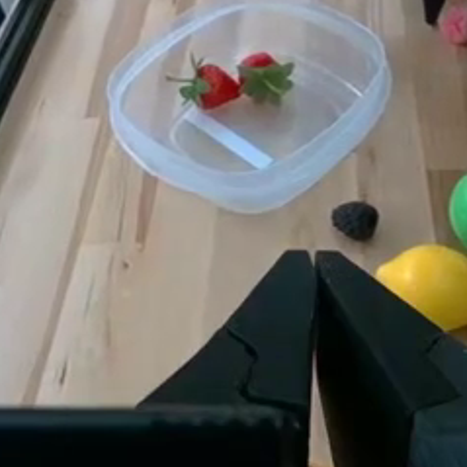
If a cursor moved straight across the picture from right to left, would it pass the strawberry at pixel (262, 73) before the black berry at pixel (352, 215)? Return JSON.
=> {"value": "no"}
If I poke the black berry at pixel (352, 215) on its right side, will it slide toward the centre of the photo? Return JSON.
=> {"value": "yes"}
